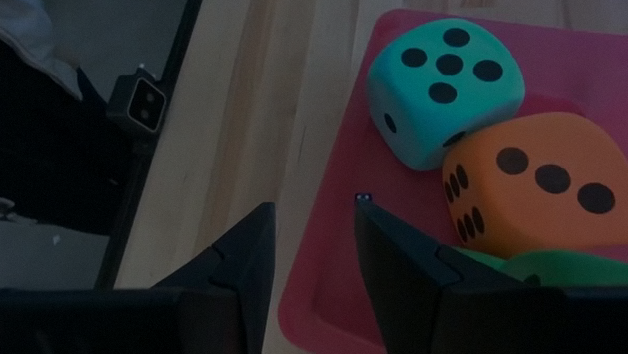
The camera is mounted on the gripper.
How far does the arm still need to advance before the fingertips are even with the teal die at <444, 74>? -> 5.2 in
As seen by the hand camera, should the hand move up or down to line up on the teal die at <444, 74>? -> Up
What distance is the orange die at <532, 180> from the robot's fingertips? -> 6.0 in
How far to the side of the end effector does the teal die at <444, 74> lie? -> Right: 3.5 in
